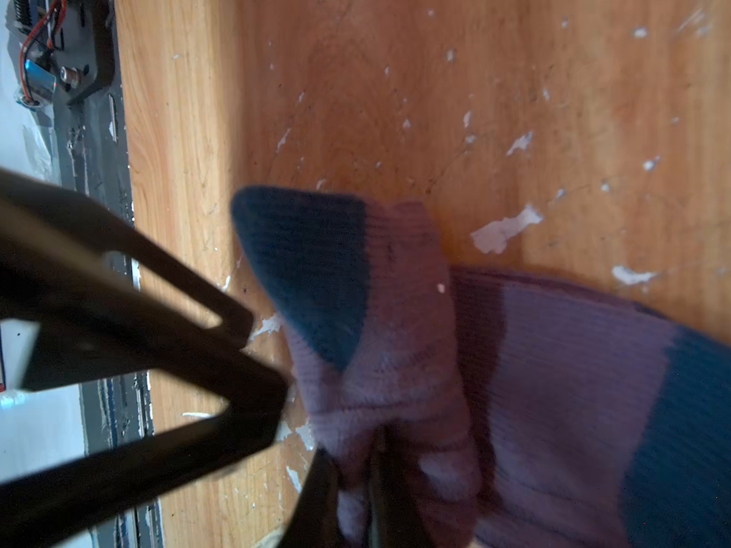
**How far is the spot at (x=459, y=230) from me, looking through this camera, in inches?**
4.1 in

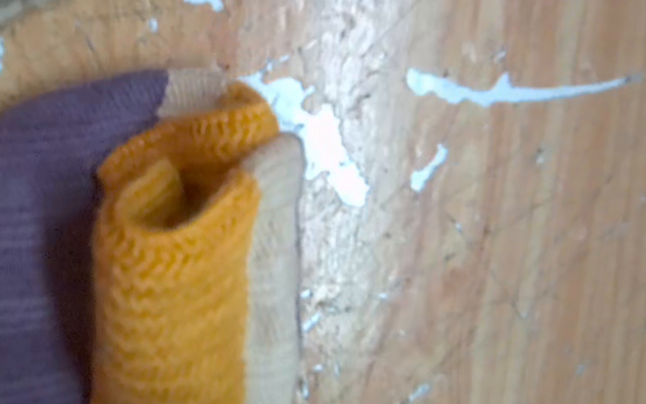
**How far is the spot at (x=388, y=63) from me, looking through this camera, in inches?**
4.0 in

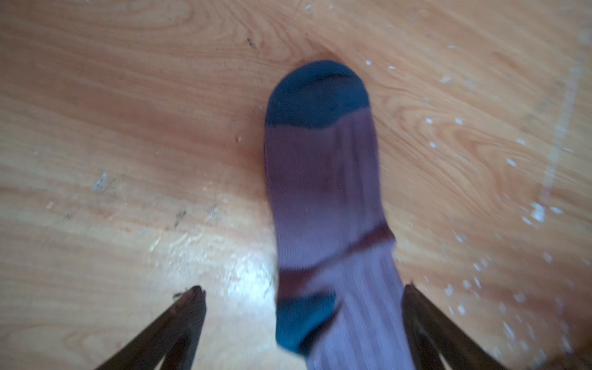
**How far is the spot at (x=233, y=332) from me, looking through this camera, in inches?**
6.0 in

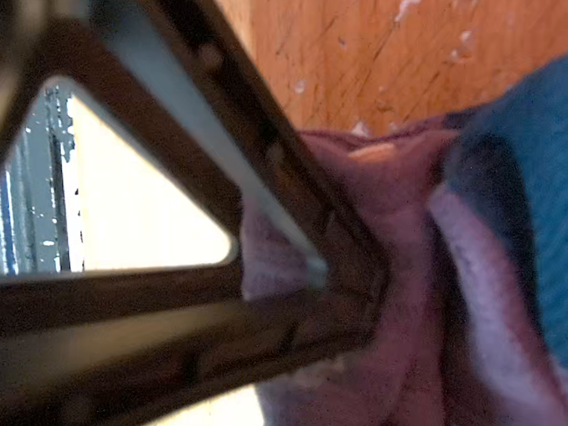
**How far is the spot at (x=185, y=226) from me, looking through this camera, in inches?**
5.6 in

